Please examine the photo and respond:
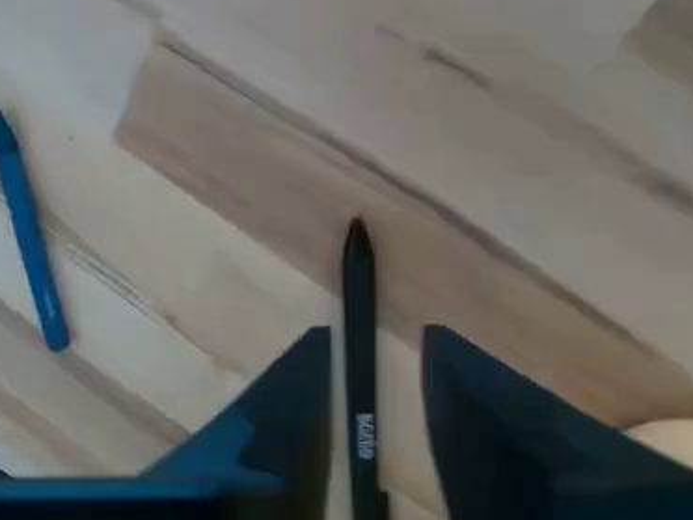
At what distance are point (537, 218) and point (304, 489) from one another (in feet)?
0.37

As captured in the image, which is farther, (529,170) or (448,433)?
(529,170)

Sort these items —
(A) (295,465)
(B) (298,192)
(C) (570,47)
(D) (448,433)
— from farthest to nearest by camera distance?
(B) (298,192) > (C) (570,47) > (D) (448,433) > (A) (295,465)

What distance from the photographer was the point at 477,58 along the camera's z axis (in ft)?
0.47

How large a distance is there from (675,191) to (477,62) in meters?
0.06

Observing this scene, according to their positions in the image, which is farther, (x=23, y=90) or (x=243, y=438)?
(x=23, y=90)

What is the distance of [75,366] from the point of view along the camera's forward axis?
229 mm

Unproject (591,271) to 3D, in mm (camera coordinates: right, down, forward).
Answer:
(64, 3, 161)

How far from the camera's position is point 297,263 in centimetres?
18.3

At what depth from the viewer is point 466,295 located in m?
0.17

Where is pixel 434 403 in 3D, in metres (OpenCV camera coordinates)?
(0.014, 0.022, 0.095)

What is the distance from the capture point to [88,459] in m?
0.25

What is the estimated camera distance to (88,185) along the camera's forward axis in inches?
7.47

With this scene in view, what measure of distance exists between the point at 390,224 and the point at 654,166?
67mm

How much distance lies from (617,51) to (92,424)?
0.738 feet

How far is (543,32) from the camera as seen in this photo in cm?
13.9

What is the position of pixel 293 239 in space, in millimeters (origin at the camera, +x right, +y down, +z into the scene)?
(-16, -6, 180)

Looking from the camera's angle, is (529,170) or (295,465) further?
(529,170)

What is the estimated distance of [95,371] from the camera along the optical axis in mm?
227

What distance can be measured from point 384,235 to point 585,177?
5.4 centimetres

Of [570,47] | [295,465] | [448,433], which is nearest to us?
[295,465]

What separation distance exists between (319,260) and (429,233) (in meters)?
0.03

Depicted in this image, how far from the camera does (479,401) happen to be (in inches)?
2.99
